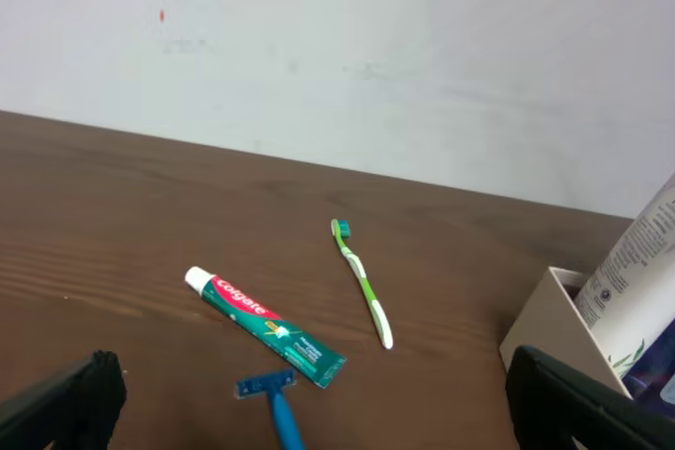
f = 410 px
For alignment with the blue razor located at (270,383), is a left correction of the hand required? yep
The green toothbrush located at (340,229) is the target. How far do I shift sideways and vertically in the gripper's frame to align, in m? right: 0.038 metres, down: 0.129 metres
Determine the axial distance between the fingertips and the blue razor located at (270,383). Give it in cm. 13.3 centimetres
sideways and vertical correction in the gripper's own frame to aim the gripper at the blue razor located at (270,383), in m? left: 0.024 metres, down: 0.149 metres
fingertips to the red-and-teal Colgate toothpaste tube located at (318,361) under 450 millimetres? yep
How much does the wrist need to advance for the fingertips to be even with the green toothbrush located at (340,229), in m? 0.332 metres
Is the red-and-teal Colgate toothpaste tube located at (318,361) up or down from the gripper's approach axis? down
